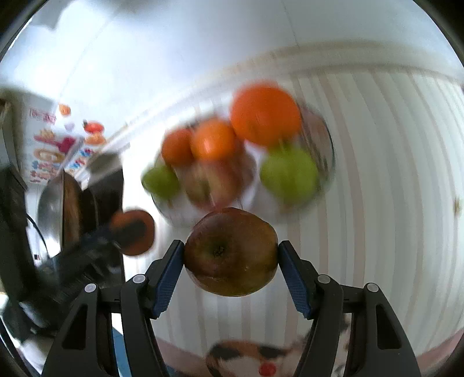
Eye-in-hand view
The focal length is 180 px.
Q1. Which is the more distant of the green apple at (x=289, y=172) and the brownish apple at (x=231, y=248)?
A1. Depth comparison of the green apple at (x=289, y=172) and the brownish apple at (x=231, y=248): the farther is the green apple.

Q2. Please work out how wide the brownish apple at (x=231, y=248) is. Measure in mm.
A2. From the image, the width of the brownish apple at (x=231, y=248) is estimated at 58 millimeters.

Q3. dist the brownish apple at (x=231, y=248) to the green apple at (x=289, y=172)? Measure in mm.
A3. A string stretched from the brownish apple at (x=231, y=248) to the green apple at (x=289, y=172) would measure 95 millimeters.

